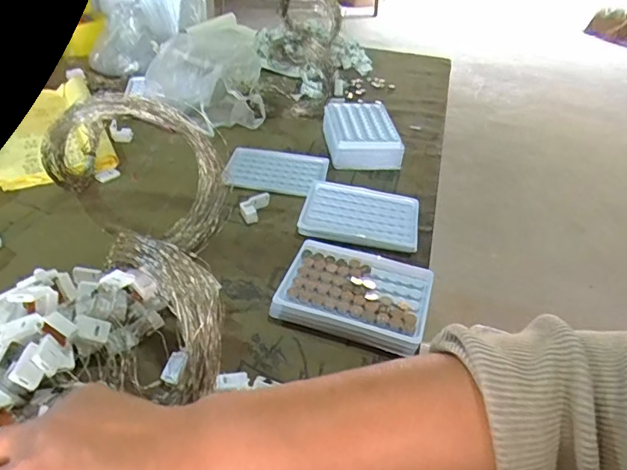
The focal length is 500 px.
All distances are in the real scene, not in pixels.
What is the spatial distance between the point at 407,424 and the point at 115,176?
48.6 cm

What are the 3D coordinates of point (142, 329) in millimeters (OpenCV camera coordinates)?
(-142, 79, 415)

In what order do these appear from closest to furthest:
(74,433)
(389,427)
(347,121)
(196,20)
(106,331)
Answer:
1. (74,433)
2. (389,427)
3. (106,331)
4. (347,121)
5. (196,20)

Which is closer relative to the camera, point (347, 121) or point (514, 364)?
point (514, 364)

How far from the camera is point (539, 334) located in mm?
305

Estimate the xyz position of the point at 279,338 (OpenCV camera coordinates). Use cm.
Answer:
(-3.0, 8.9, 43.4)

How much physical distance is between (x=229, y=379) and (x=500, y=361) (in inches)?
7.76

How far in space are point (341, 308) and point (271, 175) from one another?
271 millimetres

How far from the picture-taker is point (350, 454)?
277 millimetres

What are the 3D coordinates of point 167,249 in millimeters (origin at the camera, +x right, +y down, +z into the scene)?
(-105, 11, 362)

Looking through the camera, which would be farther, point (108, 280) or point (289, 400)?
point (108, 280)

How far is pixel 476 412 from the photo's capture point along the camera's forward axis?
28.1 cm

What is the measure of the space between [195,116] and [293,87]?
9.21 inches

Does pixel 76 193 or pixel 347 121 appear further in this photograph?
pixel 347 121

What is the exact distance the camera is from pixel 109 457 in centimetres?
24.7

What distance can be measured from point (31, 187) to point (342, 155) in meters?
0.388

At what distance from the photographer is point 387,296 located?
45.3 cm

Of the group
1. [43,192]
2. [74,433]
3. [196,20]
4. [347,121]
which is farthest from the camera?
[196,20]

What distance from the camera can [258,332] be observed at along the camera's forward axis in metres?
0.436

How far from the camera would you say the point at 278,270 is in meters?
0.509

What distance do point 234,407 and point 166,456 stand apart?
0.043 meters

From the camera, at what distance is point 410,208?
0.593m

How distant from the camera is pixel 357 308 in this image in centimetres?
43.3
